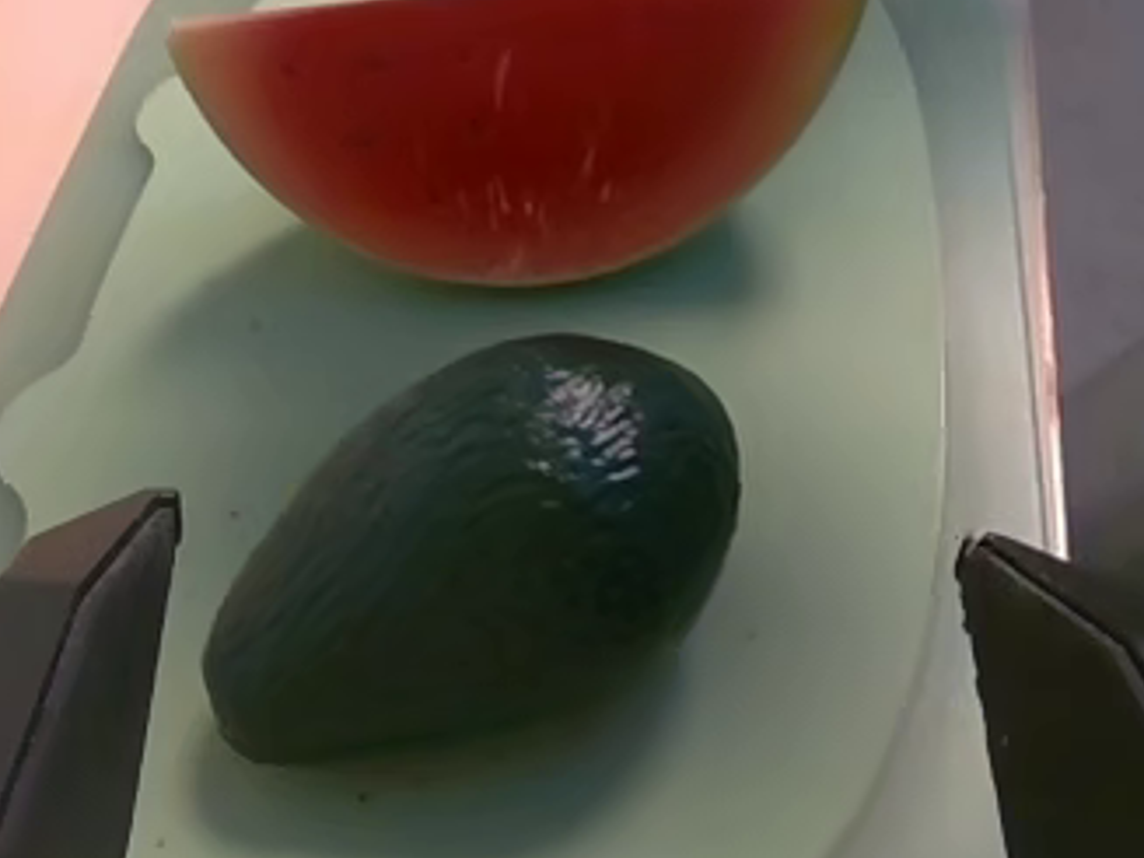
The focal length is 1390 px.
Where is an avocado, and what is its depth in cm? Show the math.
Location: (512, 534)
Edges: (211, 634), (735, 459)
Size in the image = sqrt((735 - 211)^2 + (634 - 459)^2) = 552 px
Actual size ≈ 8.3 cm
Depth = focal length * actual size / size in the image = 1390 * 8.3 / 552 = 20.9 cm
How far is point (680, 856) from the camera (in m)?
0.213
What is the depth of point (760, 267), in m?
0.290
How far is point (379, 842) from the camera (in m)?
0.217
